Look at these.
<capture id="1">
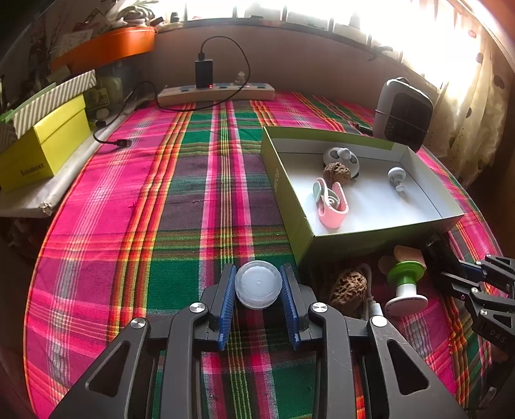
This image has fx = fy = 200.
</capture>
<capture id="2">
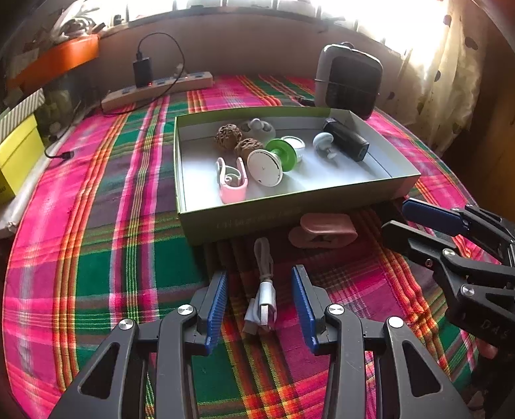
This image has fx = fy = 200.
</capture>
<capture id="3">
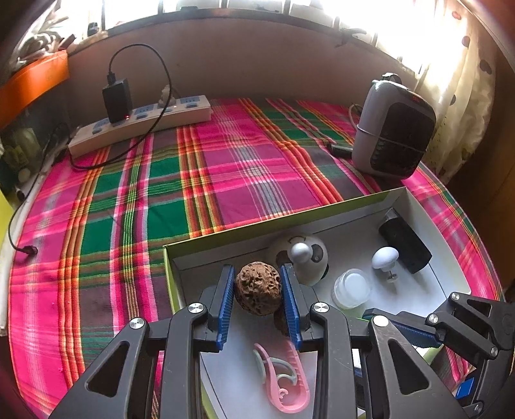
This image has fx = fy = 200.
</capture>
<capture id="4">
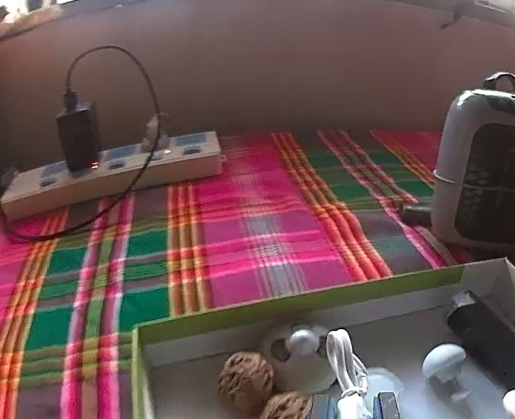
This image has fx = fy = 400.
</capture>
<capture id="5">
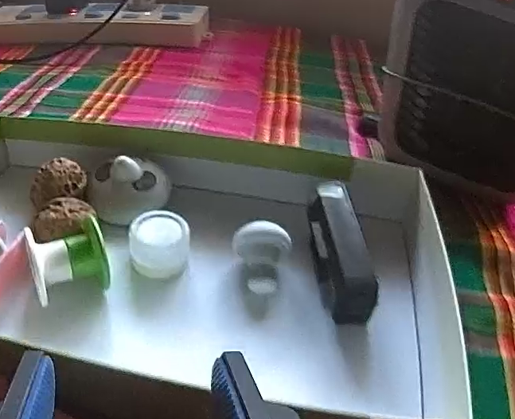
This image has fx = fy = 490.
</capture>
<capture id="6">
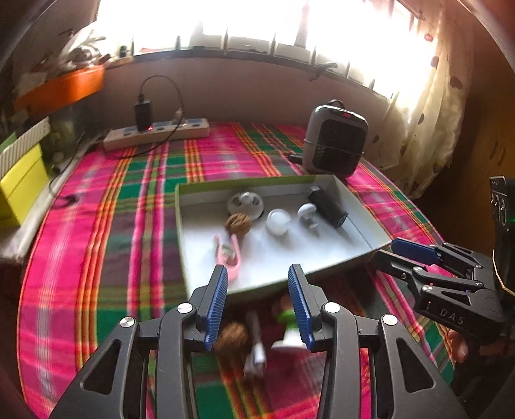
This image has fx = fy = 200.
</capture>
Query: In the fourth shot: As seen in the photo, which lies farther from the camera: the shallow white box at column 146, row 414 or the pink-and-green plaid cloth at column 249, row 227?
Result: The pink-and-green plaid cloth
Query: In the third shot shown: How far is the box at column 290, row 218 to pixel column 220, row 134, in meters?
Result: 0.186 m
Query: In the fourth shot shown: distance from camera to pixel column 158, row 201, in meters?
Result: 0.383 m
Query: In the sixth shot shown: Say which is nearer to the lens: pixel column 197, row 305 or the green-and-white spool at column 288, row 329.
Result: Pixel column 197, row 305
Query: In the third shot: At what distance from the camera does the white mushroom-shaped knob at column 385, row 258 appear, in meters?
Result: 0.134 m
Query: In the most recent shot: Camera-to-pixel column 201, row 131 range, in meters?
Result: 0.403 m
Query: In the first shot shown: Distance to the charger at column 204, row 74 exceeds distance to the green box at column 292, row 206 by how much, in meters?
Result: 0.193 m
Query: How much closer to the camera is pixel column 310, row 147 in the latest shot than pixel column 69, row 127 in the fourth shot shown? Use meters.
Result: 0.057 m
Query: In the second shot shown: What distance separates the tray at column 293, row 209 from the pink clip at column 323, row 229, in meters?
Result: 0.024 m
